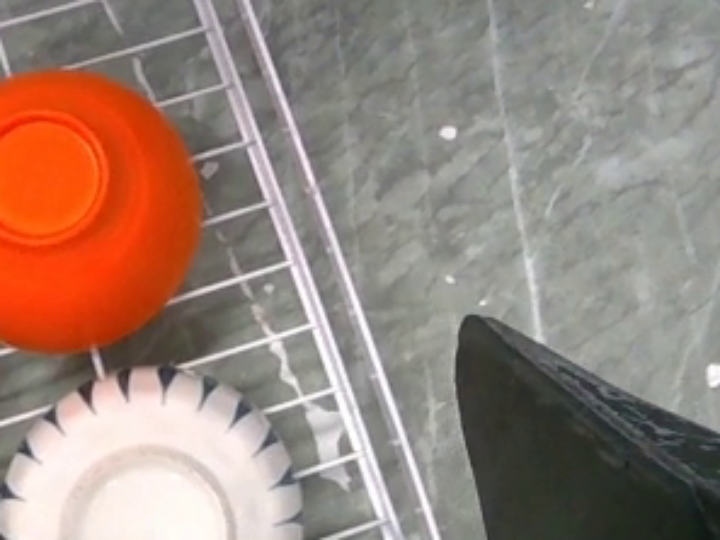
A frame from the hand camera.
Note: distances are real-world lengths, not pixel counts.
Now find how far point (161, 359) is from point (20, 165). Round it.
13 cm

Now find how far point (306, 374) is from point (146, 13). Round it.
18 cm

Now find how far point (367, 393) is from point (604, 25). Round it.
21 cm

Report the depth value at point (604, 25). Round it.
47 cm

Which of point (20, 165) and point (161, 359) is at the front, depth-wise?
point (20, 165)

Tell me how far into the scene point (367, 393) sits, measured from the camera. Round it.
42 cm

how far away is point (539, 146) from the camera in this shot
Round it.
46 cm

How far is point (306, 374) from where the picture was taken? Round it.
42 cm

